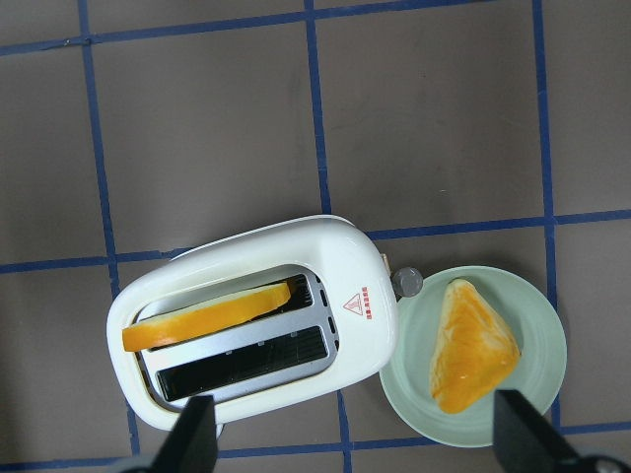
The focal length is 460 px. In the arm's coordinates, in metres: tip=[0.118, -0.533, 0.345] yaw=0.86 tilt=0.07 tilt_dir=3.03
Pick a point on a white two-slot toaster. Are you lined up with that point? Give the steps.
White two-slot toaster: at (325, 246)
Going straight down, the gripper lands at: (344, 306)
Error right in the picture ~ -0.014 m
Error up in the picture ~ 0.045 m
Picture right, in the arm's axes = (cos(yaw), sin(yaw)) = (cos(0.86), sin(0.86)) = (0.652, 0.758)
Picture up, in the arm's axes = (-sin(yaw), cos(yaw)) = (-0.758, 0.652)
Move = error right * picture right + error up * picture up = -0.014 * (0.652, 0.758) + 0.045 * (-0.758, 0.652) = (-0.043, 0.019) m
Target = tip + move = (0.118, -0.533) + (-0.043, 0.019) = (0.075, -0.514) m
Length of the move = sqrt((-0.043)**2 + 0.019**2) = 0.047 m
Lined up (within 0.02 m)? 0.047 >= 0.02, so no
